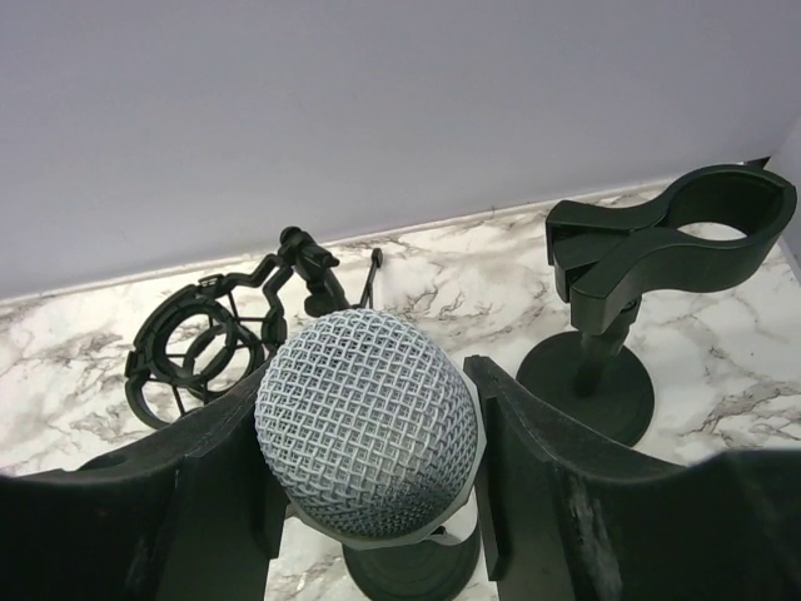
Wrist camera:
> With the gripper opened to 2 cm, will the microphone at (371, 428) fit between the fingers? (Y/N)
N
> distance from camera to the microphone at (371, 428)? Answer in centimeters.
9.6 cm
